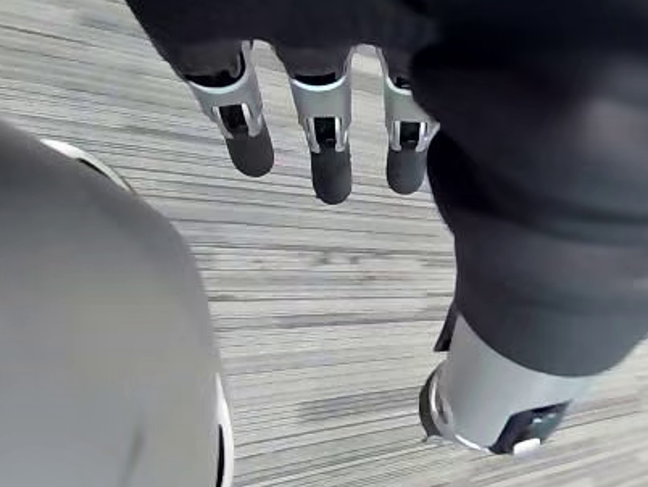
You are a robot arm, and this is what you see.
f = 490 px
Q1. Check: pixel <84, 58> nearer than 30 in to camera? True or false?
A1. true

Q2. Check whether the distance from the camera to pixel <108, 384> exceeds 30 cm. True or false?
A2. false

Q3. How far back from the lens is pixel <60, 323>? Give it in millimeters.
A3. about 113 mm

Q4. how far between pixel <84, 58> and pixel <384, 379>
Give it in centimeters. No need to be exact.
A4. about 54 cm

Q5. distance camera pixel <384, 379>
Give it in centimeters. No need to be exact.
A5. about 70 cm

